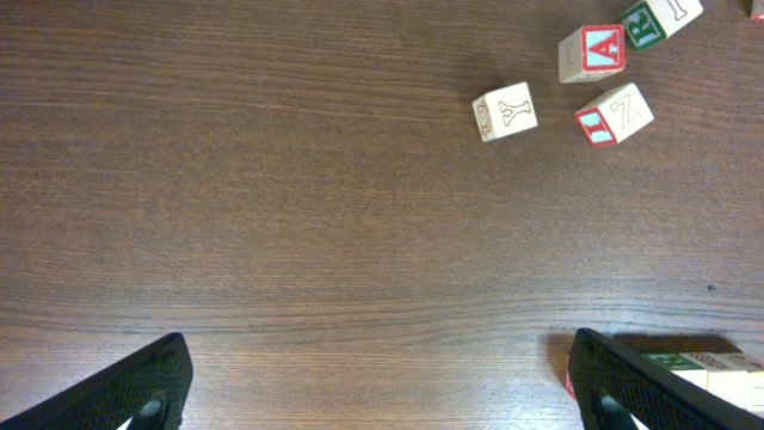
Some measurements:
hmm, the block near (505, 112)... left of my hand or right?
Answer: Right.
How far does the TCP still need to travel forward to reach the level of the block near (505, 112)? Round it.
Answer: Approximately 7 in.
